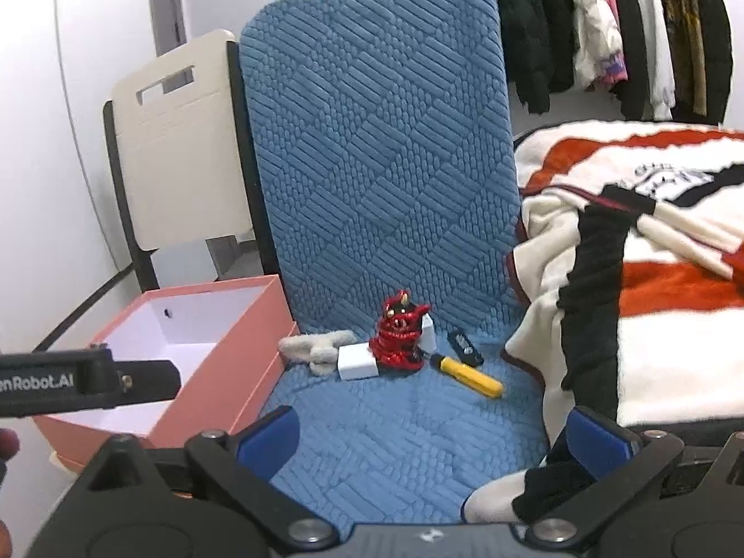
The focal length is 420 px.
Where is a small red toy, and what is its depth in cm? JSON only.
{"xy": [393, 346], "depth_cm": 53.3}
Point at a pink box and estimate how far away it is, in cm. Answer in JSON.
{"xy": [181, 319], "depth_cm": 66.4}
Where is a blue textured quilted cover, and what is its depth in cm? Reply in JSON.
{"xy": [378, 98], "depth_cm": 49.5}
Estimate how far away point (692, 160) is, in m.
0.537
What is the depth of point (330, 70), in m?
0.483
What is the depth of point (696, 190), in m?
0.433
